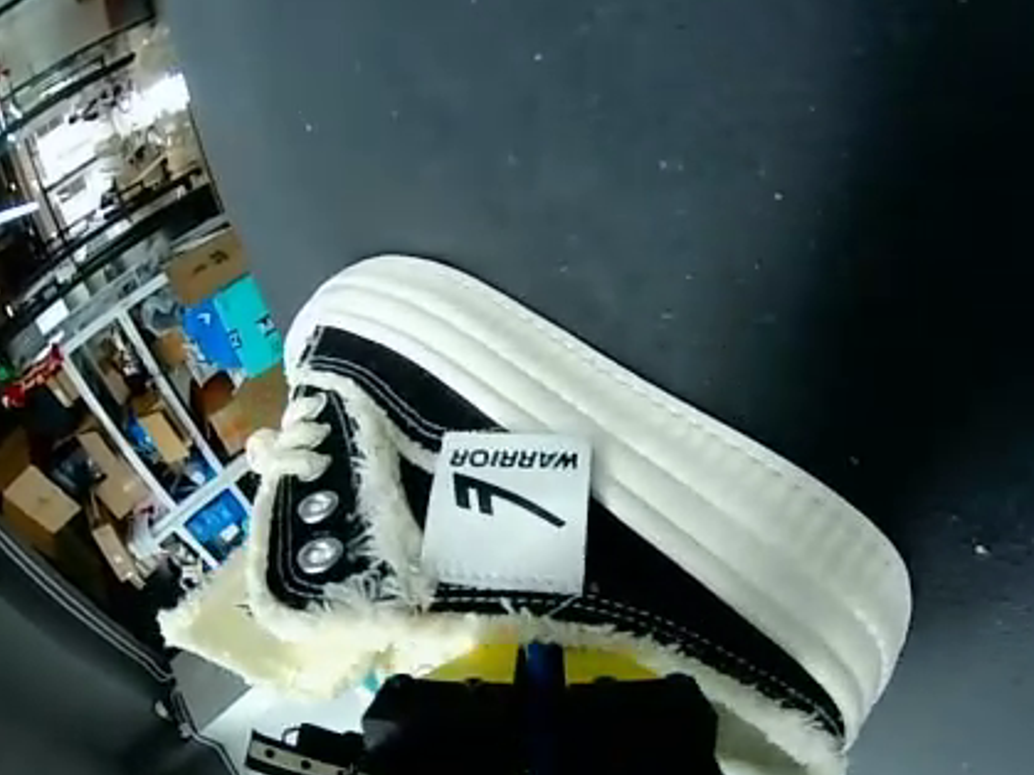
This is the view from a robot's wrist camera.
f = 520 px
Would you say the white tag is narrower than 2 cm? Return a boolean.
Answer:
False
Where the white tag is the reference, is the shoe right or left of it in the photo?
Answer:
right
